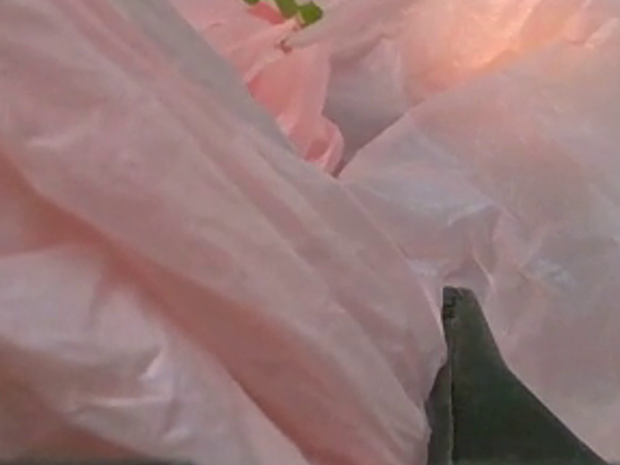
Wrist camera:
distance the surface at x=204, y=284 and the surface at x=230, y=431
1 centimetre.
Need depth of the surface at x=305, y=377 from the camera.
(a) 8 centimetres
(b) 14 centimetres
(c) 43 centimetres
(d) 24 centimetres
(a)
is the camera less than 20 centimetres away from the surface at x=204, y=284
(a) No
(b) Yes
(b)
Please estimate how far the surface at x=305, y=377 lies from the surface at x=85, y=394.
2 centimetres.
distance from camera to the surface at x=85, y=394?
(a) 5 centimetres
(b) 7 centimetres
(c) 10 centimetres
(b)
